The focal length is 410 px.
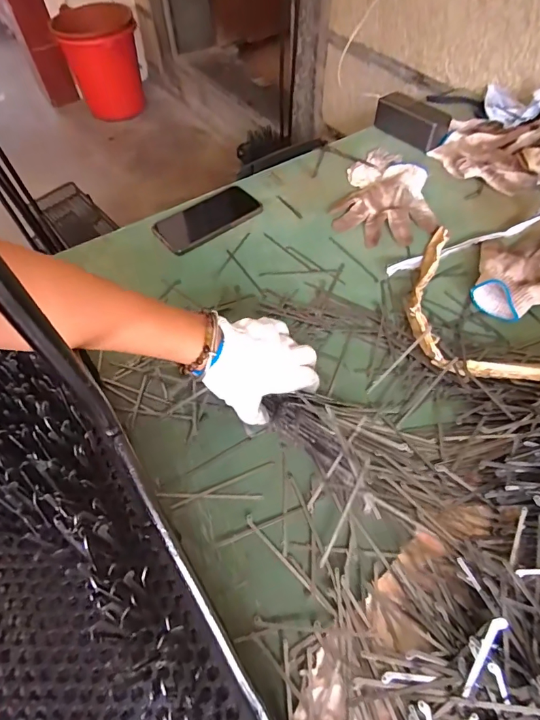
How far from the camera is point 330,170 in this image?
71.3 centimetres

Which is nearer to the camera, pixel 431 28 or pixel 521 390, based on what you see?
pixel 521 390

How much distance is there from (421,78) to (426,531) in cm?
102.4

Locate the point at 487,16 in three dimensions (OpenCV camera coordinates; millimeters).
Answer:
(419, -661, 795)

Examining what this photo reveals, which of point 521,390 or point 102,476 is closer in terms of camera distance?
point 102,476

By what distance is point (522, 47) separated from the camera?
30.23 inches

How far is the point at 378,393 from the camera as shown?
1.525 ft

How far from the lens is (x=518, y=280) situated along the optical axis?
53.0 cm

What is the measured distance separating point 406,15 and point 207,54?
5.092 ft

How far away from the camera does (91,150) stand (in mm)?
1901

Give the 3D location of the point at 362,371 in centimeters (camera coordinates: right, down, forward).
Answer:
(10.9, 1.4, 48.4)

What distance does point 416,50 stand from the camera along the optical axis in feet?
3.02

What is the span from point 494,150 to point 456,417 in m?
0.52

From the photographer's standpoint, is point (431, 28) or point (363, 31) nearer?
point (431, 28)

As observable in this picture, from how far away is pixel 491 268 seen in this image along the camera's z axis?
541mm

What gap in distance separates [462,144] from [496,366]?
0.48 metres

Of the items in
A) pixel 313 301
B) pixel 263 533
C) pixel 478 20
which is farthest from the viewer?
pixel 478 20

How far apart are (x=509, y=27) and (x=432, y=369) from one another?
2.447 feet

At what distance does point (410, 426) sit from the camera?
0.44 meters

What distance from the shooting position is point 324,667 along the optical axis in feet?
1.07

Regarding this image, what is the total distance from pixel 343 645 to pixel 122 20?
236.5cm

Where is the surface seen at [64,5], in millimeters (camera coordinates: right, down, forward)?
(-912, -1574, 1836)

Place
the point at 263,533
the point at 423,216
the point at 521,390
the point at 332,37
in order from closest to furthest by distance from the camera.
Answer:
the point at 263,533 < the point at 521,390 < the point at 423,216 < the point at 332,37
